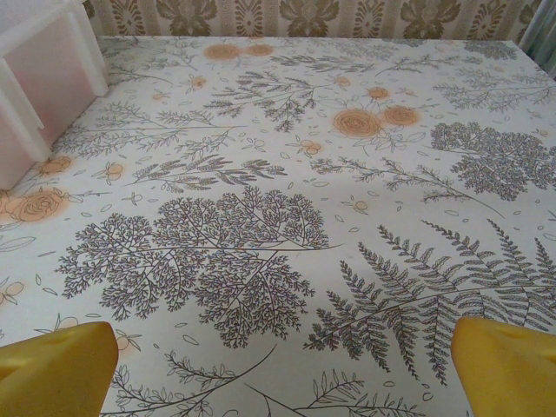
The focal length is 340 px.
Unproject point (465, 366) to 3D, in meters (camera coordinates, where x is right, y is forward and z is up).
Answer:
(0.049, 0.089, -0.042)

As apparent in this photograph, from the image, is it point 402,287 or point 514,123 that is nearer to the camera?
point 402,287

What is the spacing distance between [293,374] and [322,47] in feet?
1.130

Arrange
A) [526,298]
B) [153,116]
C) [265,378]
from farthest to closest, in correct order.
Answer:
[153,116]
[526,298]
[265,378]

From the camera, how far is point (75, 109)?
27.5cm

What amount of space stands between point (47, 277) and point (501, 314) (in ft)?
0.806

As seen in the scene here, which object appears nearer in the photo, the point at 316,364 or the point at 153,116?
the point at 316,364

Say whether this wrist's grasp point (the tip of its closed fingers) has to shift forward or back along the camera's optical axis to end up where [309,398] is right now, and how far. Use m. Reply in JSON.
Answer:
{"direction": "forward", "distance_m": 0.056}

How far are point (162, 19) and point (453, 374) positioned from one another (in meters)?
0.442

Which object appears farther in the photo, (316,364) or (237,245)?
(237,245)

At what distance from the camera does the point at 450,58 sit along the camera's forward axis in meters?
0.369

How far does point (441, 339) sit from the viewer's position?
167 mm

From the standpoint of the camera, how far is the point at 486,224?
21.5 centimetres

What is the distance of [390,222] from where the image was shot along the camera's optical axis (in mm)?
215

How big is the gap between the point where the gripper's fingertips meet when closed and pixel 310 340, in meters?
0.079

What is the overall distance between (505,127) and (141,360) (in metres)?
0.319

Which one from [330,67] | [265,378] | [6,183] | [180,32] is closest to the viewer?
[265,378]

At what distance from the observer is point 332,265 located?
0.637ft

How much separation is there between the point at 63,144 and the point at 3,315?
0.140m

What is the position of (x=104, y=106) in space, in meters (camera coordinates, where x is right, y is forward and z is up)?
(-0.155, 0.296, 0.090)

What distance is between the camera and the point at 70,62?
25.2 centimetres

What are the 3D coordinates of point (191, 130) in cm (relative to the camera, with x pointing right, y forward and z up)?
(-7.2, 27.5, 6.3)

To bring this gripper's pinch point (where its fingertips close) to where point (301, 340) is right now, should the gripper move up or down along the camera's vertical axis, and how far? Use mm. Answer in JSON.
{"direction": "down", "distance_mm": 29}

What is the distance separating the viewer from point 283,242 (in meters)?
0.204

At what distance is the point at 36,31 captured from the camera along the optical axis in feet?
0.707

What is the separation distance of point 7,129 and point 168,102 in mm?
124

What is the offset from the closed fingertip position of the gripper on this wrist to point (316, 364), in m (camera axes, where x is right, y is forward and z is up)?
(0.016, 0.065, -0.038)
